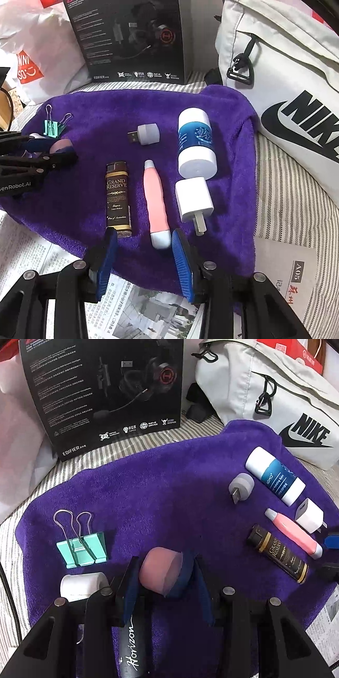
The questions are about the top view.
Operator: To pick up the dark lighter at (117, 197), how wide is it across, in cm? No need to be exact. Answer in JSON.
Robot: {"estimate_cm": 2}
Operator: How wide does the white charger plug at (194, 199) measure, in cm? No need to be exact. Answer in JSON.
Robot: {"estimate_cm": 3}
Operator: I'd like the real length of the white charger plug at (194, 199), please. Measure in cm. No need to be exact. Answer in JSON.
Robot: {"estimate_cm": 5}
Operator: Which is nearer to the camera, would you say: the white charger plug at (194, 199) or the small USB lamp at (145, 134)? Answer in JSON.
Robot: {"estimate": "white charger plug"}
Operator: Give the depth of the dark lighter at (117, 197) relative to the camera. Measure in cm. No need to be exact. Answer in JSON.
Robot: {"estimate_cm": 16}
